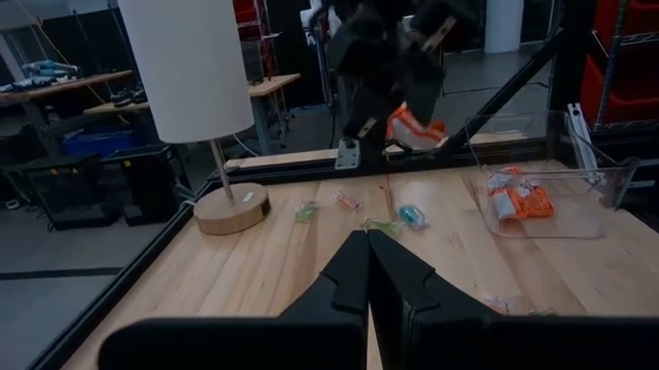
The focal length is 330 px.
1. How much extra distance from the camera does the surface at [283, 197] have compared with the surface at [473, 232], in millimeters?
186 mm.
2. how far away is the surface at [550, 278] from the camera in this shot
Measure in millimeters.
386 mm.
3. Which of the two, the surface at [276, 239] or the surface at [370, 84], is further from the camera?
The surface at [276, 239].
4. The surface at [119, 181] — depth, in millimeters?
2377 mm.
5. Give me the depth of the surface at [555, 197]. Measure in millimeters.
495 mm.
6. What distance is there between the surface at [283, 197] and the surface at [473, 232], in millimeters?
358 mm.
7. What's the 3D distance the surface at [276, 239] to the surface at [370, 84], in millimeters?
290 mm.
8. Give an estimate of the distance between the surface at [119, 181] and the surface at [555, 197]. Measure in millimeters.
2644 mm.
